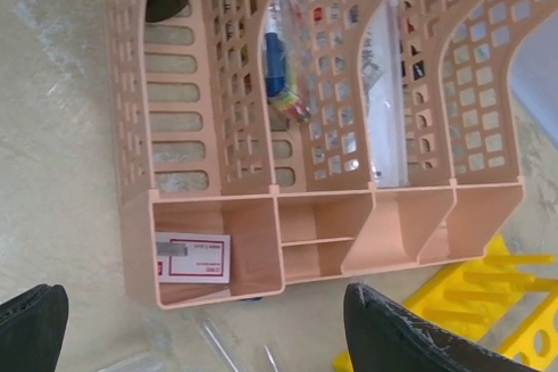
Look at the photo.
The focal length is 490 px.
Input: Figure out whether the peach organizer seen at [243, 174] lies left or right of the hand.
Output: right
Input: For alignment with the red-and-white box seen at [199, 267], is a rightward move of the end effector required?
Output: No.
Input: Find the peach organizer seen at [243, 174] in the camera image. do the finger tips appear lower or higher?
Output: Lower.
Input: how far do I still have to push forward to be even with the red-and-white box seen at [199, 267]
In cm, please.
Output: 13
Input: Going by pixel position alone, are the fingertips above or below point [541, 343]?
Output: Above.
